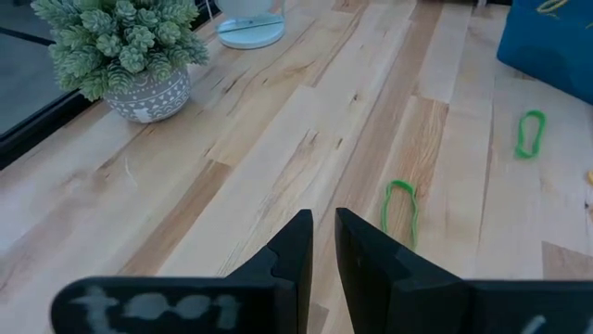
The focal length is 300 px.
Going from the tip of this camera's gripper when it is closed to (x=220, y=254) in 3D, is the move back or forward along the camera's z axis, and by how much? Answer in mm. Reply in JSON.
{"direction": "forward", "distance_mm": 128}

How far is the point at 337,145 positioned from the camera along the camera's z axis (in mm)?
307

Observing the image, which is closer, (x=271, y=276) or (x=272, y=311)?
(x=272, y=311)

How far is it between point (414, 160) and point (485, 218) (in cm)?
7.9

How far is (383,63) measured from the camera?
40.0cm

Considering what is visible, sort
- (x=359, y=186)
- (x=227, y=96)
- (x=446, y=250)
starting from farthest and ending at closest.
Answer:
(x=227, y=96), (x=359, y=186), (x=446, y=250)

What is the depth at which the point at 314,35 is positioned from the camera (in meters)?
0.456

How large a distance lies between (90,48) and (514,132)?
0.412 m

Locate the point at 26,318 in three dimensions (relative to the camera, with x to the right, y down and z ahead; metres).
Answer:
(-0.195, 0.107, 0.214)

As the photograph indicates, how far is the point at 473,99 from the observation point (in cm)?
34.2

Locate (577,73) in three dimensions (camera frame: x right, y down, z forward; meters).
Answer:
(0.302, -0.104, 0.322)

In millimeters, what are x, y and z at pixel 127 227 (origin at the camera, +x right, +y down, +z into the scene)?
(-148, 50, 258)

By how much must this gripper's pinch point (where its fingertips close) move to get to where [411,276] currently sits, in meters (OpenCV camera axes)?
(0.013, 0.002, -0.050)

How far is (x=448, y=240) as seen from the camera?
0.235 meters

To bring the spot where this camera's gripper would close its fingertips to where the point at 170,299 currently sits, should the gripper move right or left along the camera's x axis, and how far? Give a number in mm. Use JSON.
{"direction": "left", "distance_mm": 25}

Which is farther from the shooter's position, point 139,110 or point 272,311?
point 139,110

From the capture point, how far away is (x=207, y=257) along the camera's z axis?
0.776ft

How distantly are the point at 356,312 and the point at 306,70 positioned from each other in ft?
1.180

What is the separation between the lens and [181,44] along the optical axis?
30.3 cm

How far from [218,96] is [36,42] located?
9.422 feet

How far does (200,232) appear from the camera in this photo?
25.1cm

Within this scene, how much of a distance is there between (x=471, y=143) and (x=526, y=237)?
10.3 centimetres

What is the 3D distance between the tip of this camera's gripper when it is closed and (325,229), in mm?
141

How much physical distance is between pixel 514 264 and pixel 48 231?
14.99 inches

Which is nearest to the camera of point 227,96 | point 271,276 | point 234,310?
point 234,310

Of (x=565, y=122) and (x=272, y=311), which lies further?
(x=565, y=122)

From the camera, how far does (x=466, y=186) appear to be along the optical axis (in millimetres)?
267
